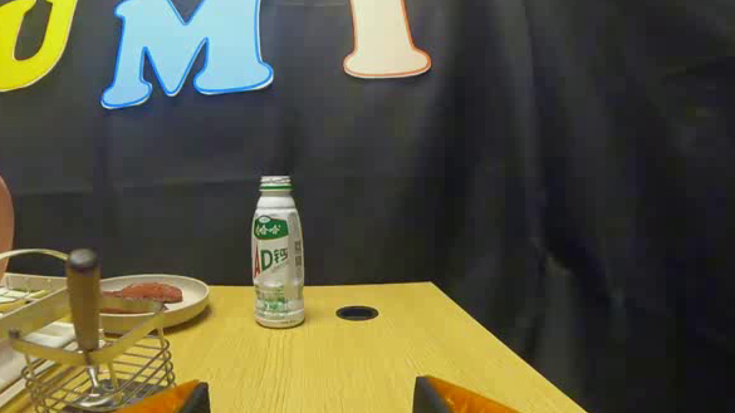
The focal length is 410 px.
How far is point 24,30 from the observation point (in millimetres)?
607

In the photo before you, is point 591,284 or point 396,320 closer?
point 396,320

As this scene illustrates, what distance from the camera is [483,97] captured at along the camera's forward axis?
0.717 m

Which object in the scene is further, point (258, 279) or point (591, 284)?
point (591, 284)

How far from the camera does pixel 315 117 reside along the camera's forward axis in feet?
2.243

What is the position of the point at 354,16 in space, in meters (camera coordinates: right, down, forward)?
(-0.013, -0.403, 0.689)

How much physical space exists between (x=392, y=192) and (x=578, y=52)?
1.469ft

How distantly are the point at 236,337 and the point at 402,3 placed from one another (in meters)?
0.709

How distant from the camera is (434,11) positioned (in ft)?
2.317

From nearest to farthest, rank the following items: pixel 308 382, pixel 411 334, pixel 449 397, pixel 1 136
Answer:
pixel 449 397 < pixel 308 382 < pixel 411 334 < pixel 1 136

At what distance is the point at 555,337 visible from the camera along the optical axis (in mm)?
677

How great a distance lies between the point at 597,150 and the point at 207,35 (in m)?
0.717

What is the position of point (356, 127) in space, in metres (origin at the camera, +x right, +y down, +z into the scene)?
(-0.017, -0.155, 0.692)

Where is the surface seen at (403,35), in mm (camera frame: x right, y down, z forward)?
(75, -359, 696)

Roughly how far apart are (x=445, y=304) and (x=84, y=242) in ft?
2.120

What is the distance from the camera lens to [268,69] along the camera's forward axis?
672 millimetres

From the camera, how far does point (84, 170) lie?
63.8 cm

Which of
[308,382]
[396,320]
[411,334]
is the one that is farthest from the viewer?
[396,320]

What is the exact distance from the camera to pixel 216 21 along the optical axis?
66.2cm

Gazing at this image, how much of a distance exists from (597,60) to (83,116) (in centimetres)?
93.4

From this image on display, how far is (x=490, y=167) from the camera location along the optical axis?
72.4 cm

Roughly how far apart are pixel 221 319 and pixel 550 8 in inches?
32.47

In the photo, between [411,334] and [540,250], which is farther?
[540,250]
